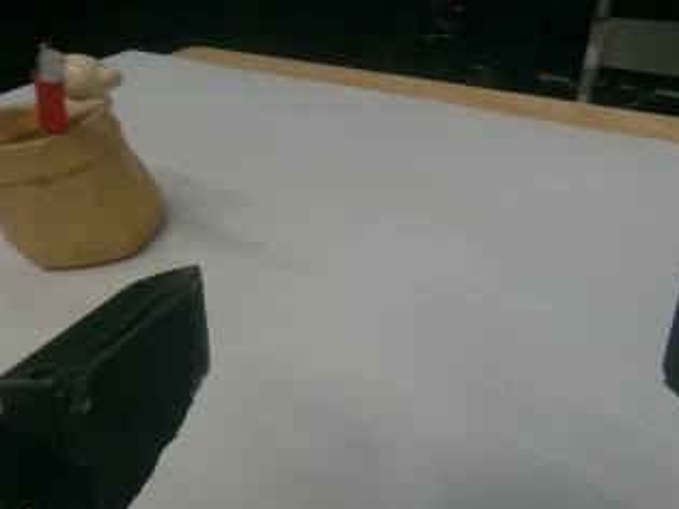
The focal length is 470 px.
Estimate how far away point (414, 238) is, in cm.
27.6
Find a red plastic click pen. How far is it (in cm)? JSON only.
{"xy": [50, 63], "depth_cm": 20.6}
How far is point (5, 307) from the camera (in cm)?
24.8
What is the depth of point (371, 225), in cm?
28.8
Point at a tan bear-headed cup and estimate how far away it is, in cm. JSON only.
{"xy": [65, 188], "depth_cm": 23.7}
